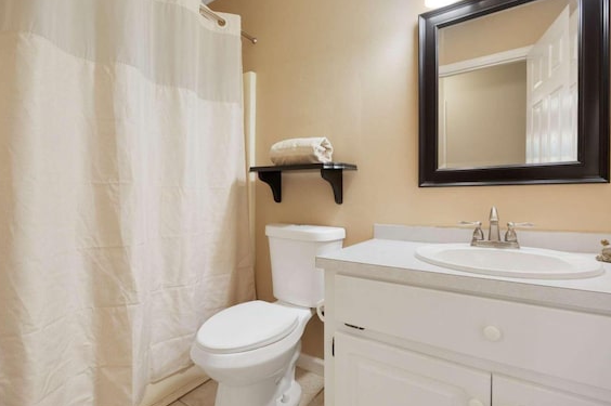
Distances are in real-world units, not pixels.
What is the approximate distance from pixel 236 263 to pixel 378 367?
110 centimetres

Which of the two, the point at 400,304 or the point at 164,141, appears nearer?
the point at 400,304

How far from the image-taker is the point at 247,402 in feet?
3.81

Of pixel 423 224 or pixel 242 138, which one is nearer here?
pixel 423 224

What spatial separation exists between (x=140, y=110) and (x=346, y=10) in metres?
1.11

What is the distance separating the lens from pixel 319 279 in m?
1.43

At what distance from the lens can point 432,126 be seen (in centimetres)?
130

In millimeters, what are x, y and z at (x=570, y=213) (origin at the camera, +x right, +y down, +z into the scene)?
(928, 39, 1078)

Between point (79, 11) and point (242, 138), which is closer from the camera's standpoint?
point (79, 11)

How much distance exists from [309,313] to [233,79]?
52.4 inches

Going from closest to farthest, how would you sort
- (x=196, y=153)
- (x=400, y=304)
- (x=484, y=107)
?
(x=400, y=304)
(x=484, y=107)
(x=196, y=153)

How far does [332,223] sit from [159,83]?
3.51 feet

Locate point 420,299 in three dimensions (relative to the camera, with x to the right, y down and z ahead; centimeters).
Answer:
(31, 26, 82)

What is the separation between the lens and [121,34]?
1.20 m

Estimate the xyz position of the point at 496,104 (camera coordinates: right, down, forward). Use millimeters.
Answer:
(747, -385, 1206)

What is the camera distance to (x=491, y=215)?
1.10 metres

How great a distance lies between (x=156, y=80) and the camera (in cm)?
141

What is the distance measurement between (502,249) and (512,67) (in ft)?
2.28

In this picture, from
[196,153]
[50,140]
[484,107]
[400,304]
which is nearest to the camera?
[400,304]

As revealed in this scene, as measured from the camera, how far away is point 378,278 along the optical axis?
89 centimetres

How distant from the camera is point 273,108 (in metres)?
1.81

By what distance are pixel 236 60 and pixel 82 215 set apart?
116cm

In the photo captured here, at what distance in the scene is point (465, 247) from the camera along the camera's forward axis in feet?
3.63
